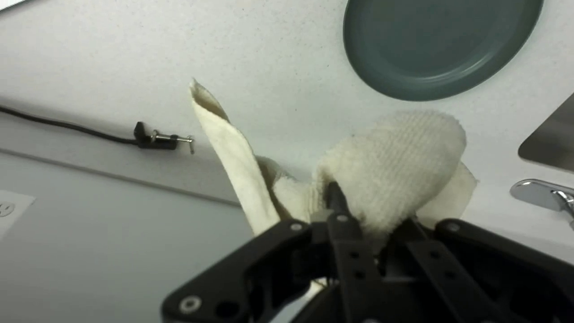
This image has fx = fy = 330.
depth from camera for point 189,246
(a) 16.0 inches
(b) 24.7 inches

b

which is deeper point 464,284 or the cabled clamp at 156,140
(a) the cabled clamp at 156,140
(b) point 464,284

a

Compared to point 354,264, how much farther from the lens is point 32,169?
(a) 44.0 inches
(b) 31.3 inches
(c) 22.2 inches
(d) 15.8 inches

c

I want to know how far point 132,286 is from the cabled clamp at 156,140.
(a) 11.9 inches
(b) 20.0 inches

a

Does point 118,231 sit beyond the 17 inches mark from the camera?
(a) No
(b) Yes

b

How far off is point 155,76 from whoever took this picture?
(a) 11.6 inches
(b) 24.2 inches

b

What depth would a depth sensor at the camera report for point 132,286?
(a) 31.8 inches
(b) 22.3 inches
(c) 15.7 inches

b

